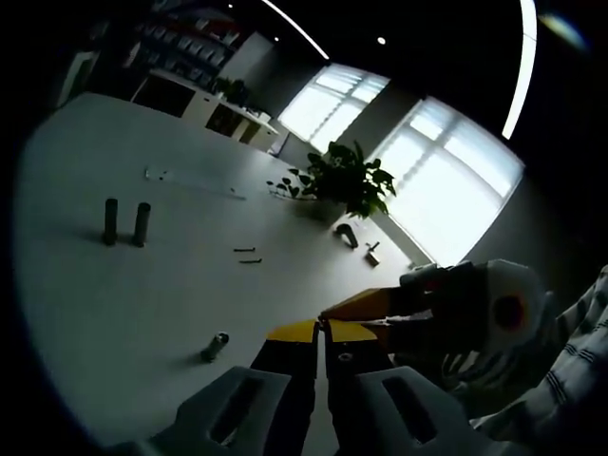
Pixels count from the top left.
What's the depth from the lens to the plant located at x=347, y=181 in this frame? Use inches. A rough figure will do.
31 inches
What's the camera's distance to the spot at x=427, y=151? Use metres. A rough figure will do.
2.15 metres
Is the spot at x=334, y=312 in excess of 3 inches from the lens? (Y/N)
Y
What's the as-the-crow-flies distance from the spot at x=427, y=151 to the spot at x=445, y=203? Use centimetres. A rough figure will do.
71 centimetres
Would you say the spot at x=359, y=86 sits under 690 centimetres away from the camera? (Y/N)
Y
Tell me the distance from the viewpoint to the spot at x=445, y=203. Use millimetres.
2018 millimetres
